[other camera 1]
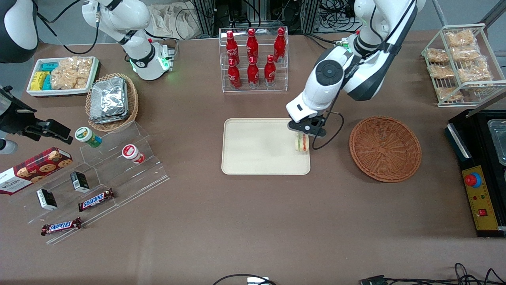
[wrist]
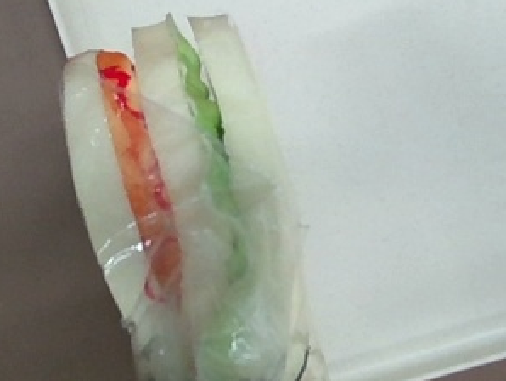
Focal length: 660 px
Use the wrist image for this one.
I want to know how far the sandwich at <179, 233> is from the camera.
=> Around 14.6cm.
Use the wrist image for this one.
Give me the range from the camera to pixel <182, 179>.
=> Around 15.4cm.
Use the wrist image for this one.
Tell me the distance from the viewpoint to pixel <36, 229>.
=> Around 32.1cm.
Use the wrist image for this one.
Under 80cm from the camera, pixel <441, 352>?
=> Yes.
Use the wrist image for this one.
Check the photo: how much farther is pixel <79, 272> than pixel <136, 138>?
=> Around 16.4cm.
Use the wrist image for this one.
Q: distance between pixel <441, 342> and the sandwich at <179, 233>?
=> Around 23.1cm.
